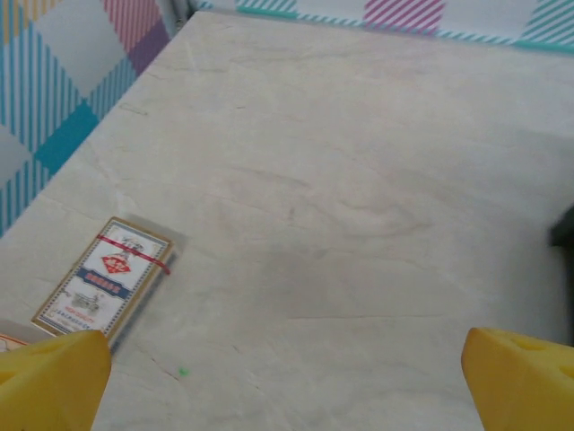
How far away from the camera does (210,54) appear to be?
1.327 feet

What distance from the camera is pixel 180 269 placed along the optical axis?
261mm

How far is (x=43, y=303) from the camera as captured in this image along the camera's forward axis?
0.772 feet

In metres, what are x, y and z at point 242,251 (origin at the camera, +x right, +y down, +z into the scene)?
(-0.029, 0.026, 0.265)

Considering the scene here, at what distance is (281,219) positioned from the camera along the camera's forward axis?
0.278 m

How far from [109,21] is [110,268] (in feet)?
1.036

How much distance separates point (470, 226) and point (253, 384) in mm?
190

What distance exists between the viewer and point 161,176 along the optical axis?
0.312 metres

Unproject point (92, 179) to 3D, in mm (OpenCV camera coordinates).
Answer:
(-171, -34, 316)

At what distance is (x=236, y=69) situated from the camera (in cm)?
38.5

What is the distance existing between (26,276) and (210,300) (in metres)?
0.148

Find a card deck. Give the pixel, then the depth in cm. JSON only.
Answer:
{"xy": [105, 280], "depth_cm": 24.0}

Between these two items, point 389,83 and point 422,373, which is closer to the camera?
point 422,373

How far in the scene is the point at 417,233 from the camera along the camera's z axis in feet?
0.858

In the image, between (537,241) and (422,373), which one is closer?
(422,373)

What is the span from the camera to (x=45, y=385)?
7.0 cm
